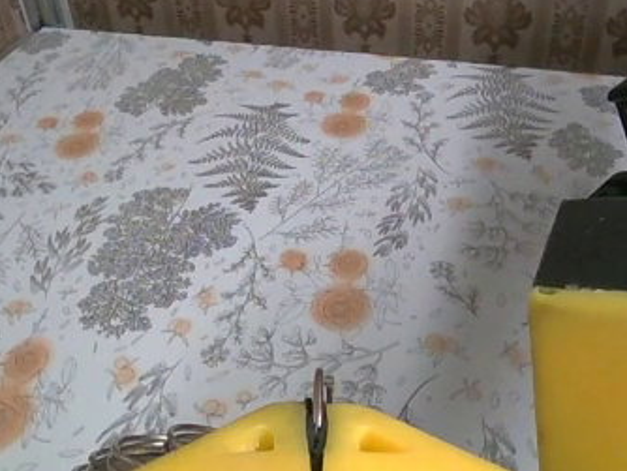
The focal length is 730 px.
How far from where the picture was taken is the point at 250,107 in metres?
0.679

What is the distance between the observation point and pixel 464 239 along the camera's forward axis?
1.742ft

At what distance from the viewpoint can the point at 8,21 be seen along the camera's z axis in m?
0.839

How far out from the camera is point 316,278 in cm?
50.9

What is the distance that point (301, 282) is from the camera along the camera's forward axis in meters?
0.506

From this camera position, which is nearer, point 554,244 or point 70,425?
point 554,244

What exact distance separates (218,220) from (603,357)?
1.531ft

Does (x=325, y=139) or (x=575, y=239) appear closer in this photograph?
(x=575, y=239)

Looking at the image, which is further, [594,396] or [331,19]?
[331,19]

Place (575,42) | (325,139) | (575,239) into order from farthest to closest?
1. (575,42)
2. (325,139)
3. (575,239)

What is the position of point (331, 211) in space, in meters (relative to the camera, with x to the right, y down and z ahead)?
(0.013, -0.019, 0.560)

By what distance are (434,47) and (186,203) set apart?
356 mm

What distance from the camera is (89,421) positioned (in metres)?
0.431

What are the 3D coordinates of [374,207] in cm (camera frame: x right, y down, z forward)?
(4.6, -2.2, 56.1)

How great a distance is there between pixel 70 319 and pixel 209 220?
0.127 meters

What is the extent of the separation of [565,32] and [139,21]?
49.1cm

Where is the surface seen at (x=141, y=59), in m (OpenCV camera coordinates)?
(-0.183, -0.188, 0.763)

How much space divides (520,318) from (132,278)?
0.867 ft

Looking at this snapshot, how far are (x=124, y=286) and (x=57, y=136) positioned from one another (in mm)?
220

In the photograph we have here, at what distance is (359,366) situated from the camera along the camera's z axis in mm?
451

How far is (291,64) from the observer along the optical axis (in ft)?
2.412

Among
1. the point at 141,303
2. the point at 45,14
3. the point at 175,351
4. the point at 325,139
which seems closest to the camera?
the point at 175,351

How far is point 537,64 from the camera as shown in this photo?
762 millimetres
